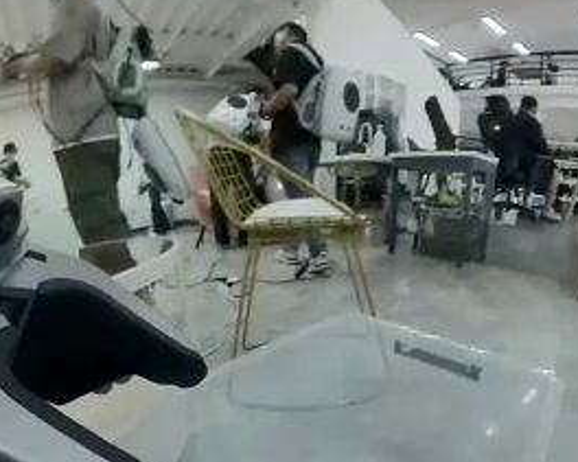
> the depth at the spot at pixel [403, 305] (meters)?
About 1.52 meters
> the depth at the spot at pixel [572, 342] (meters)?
About 0.99 meters
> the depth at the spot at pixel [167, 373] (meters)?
About 0.17 meters
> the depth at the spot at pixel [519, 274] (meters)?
About 2.01 meters
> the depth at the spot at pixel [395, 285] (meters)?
About 1.84 meters
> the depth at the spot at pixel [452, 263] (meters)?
About 2.34 meters
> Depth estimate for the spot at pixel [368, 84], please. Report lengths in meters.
About 4.90 meters
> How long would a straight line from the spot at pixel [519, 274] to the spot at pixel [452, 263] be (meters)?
About 0.51 meters
